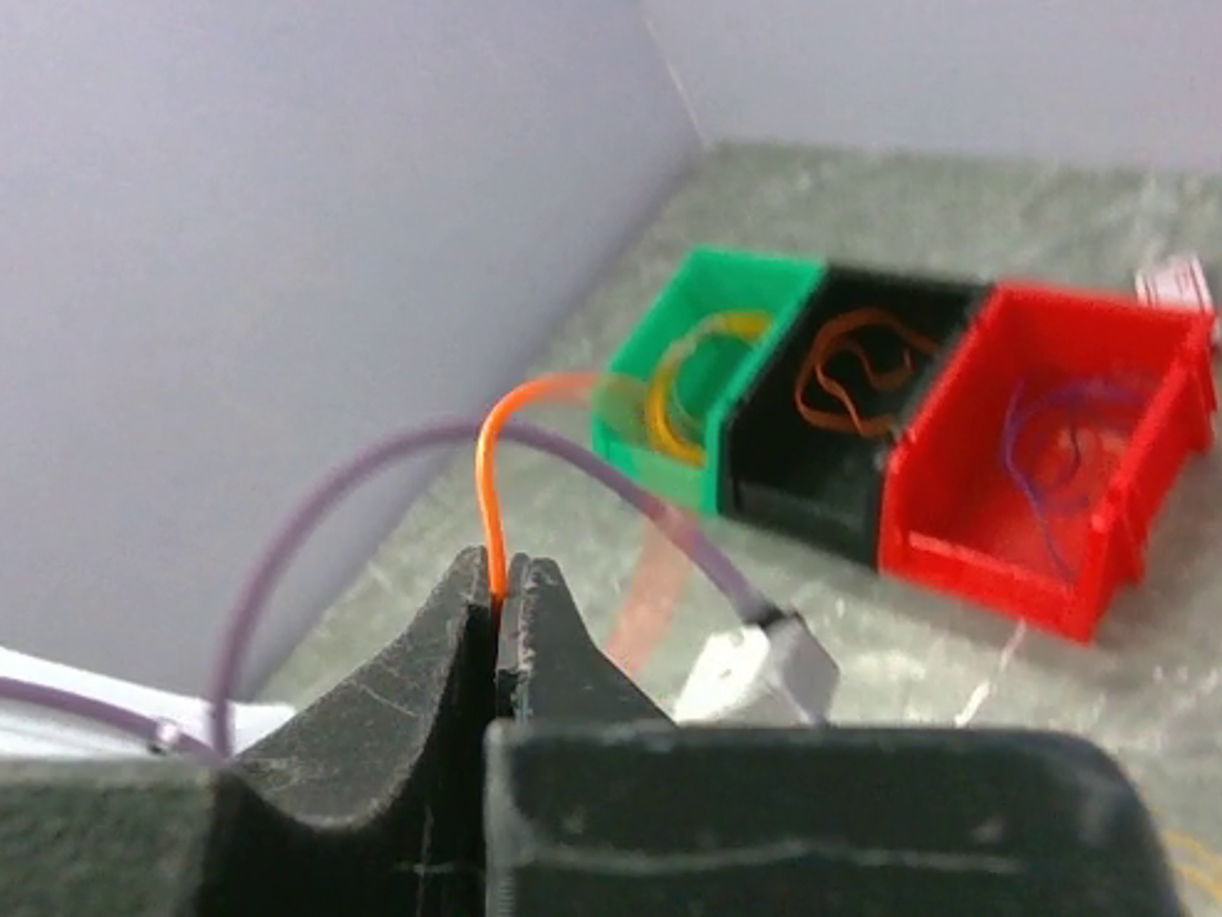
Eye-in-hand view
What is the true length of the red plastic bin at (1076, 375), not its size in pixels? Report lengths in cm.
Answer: 18.2 cm
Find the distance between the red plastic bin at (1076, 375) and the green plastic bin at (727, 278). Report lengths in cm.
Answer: 25.4 cm
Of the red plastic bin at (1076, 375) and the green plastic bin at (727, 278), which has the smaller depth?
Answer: the red plastic bin
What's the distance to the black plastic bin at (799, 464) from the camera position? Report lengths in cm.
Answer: 71.4 cm
